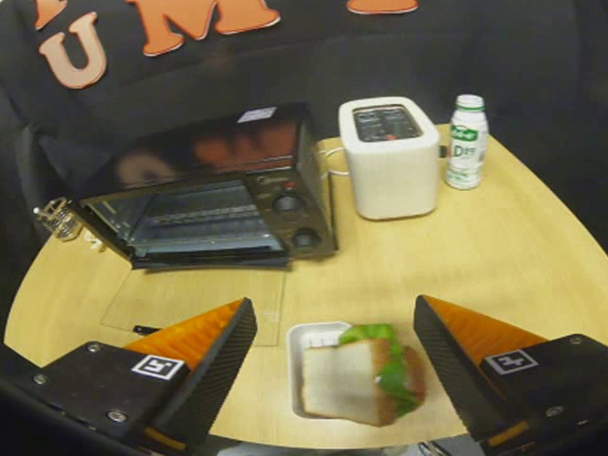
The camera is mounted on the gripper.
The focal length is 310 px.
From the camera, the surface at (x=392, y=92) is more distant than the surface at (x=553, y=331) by 380 millimeters.
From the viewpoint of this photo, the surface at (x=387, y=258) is 395 millimeters away.
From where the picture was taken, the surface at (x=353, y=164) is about 370 millimeters away.
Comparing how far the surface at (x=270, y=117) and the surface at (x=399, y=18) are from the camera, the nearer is the surface at (x=270, y=117).
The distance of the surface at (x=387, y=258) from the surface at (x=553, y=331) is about 243 millimeters.
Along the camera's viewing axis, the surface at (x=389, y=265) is 387 millimeters out.
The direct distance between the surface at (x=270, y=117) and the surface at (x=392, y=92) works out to 381 millimeters.
